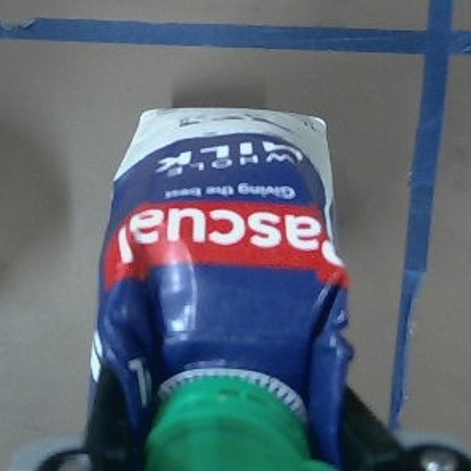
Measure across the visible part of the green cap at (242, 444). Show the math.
Physical size ≈ 2.8 cm
Edge pixels: (147, 444), (307, 444)
Apparent size = 307 - 147 = 160 px
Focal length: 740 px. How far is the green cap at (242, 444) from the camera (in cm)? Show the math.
Depth = focal length * physical size / apparent size = 740 * 2.8 / 160 = 12.9 cm
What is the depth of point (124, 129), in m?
0.327
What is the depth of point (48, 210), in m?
0.337
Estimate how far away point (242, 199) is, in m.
0.164
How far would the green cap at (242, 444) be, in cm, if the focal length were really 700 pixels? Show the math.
Depth = focal length * physical size / apparent size = 700 * 2.8 / 160 = 12.2 cm
